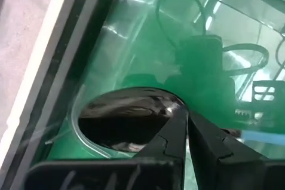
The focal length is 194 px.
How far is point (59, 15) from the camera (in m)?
0.106
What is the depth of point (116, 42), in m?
0.120
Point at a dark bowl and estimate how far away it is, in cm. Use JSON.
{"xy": [125, 115], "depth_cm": 11.6}
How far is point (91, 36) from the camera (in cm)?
11.9
